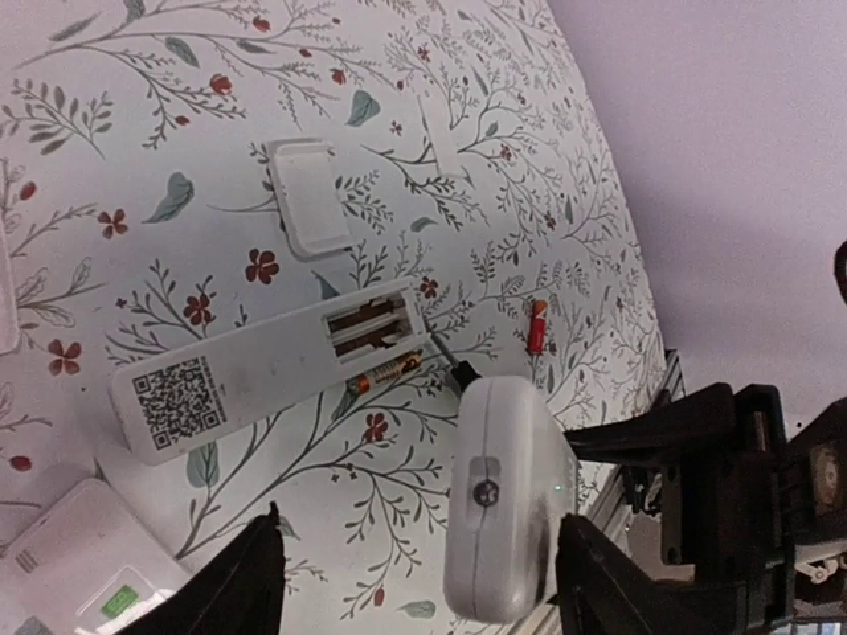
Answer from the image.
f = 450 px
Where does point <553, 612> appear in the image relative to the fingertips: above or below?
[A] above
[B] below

[B]

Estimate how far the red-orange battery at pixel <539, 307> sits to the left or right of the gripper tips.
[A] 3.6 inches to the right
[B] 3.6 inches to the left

[A]

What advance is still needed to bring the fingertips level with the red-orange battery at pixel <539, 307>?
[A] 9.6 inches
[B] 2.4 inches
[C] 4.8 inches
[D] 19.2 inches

[A]

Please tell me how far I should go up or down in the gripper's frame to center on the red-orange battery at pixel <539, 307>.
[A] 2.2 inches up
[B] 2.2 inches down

[B]

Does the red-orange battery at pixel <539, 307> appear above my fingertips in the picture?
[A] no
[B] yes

[B]

